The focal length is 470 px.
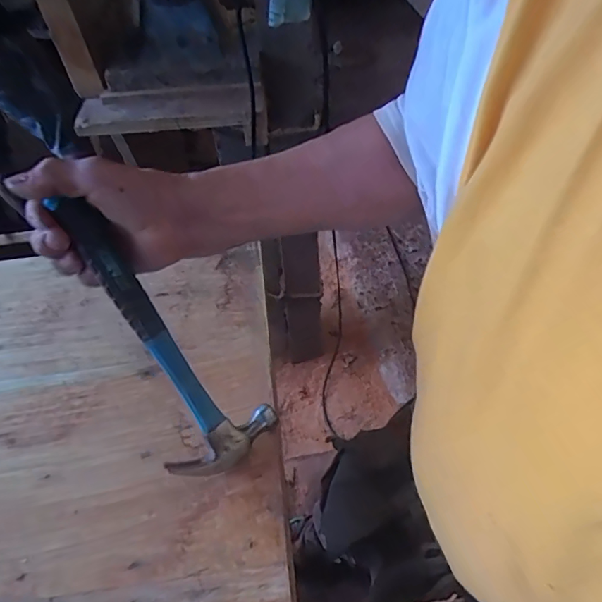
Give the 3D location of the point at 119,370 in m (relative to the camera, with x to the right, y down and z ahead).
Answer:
(-0.195, 0.075, 0.502)

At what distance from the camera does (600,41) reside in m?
0.154

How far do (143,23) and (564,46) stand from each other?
81.1 cm

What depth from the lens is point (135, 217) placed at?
0.353 m

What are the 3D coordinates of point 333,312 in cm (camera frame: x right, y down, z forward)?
(10.9, 3.9, 158.5)

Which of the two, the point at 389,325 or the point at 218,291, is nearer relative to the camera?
the point at 218,291

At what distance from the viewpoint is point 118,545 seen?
1.287ft

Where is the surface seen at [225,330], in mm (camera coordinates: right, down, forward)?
(-86, 33, 528)

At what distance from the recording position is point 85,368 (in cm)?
50.7

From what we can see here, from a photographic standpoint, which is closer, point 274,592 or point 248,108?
point 274,592

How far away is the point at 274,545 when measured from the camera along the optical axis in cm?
38.7

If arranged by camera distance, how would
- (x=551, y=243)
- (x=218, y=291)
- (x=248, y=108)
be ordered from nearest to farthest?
(x=551, y=243) < (x=218, y=291) < (x=248, y=108)

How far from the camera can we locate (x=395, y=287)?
1568 millimetres

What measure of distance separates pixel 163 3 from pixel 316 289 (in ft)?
2.350

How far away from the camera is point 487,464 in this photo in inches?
9.52

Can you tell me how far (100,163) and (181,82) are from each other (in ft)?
1.686

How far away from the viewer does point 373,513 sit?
55.9 cm

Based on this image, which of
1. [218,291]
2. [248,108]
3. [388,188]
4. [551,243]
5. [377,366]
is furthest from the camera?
[377,366]

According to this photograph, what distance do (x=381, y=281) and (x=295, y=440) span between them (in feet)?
2.000

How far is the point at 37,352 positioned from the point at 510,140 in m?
0.517

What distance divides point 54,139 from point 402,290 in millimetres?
1237

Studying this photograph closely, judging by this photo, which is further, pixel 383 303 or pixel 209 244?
pixel 383 303

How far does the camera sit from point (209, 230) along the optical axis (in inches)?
14.97
